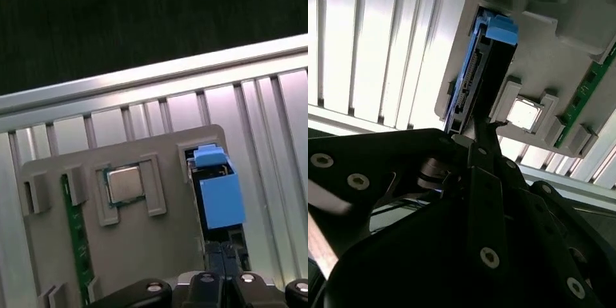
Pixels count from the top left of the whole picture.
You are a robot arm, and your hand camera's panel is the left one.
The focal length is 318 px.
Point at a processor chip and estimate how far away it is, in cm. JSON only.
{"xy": [126, 183], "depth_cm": 30.6}
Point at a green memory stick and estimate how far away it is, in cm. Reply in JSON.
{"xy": [76, 245], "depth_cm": 28.9}
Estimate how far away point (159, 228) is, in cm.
31.3
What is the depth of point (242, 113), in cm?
33.3
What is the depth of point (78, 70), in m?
1.134
